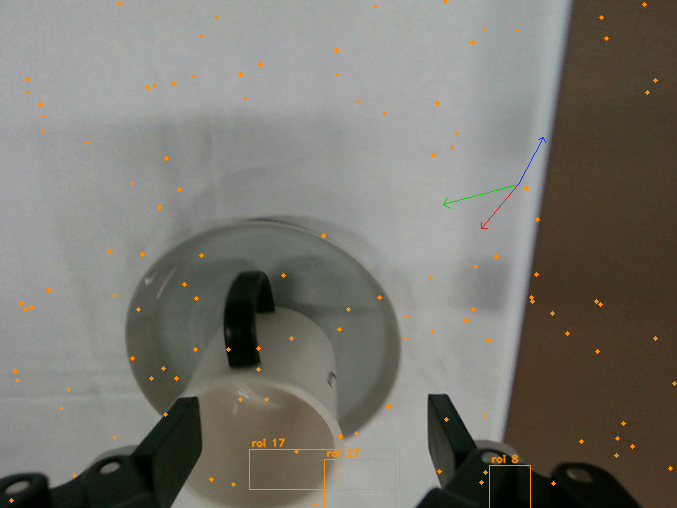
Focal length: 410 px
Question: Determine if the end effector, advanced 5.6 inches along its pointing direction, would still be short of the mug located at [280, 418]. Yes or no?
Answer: No.

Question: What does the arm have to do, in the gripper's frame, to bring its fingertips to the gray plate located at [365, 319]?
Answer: Should be 1.1 inches right, 0.2 inches up and 4.1 inches forward.

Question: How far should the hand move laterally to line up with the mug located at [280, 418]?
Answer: Roughly 1.1 inches left.

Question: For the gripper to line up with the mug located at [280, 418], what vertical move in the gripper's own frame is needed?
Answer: Moving 2.2 inches down aligns it.

